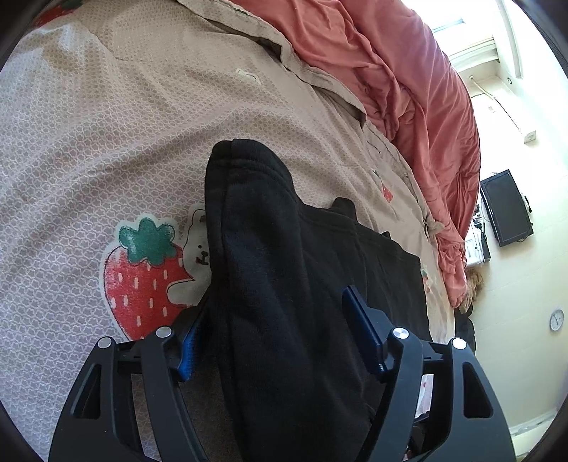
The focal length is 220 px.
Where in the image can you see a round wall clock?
(557, 319)

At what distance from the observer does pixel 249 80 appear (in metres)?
0.184

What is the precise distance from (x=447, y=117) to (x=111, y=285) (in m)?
0.816

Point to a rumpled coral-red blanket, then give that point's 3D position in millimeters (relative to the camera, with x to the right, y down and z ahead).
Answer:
(408,88), at (318, -363, 403)

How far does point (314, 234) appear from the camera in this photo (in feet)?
0.543

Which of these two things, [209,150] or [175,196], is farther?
[209,150]

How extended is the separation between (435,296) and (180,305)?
691 millimetres

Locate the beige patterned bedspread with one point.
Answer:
(105, 124)

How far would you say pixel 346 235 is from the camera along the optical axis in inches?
7.53

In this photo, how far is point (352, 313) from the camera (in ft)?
0.318

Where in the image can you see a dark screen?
(506, 208)

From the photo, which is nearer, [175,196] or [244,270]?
[244,270]

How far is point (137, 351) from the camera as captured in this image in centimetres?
6.2

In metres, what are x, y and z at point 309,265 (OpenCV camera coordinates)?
(0.016, 0.022, 0.136)

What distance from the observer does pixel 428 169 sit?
0.596 meters

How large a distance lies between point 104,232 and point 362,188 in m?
0.317

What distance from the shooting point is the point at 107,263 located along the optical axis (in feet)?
0.256

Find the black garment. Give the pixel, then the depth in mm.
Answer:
[284,284], 96 mm

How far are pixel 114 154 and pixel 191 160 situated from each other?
5.1 centimetres

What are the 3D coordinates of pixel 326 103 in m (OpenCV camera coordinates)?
(0.073, -0.215, 0.322)

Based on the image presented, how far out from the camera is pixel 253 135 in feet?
0.553

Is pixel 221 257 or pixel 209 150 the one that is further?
pixel 209 150
